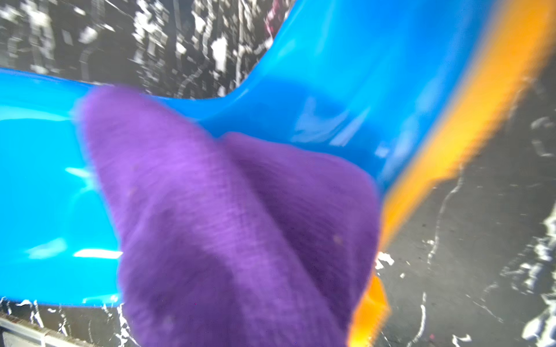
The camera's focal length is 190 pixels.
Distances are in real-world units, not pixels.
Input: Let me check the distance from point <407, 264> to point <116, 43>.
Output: 27.7cm
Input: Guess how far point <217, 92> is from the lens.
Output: 14.9cm
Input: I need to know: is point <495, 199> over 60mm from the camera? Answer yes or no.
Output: Yes
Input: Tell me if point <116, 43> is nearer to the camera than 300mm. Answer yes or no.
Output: Yes
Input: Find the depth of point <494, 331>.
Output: 14.1cm
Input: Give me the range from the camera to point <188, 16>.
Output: 14.4cm
